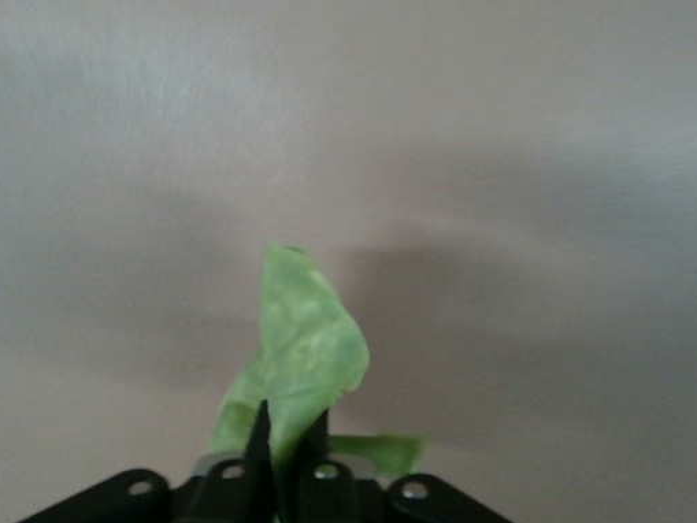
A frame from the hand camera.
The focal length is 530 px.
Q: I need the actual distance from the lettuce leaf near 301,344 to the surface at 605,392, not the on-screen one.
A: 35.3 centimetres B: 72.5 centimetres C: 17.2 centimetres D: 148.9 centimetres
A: C
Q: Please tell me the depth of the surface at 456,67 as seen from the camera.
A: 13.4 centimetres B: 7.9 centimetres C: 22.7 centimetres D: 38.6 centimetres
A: C
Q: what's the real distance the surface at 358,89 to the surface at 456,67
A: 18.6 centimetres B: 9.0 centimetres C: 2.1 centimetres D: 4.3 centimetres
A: D
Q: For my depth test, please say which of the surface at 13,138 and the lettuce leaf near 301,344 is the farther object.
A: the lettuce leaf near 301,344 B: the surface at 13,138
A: B
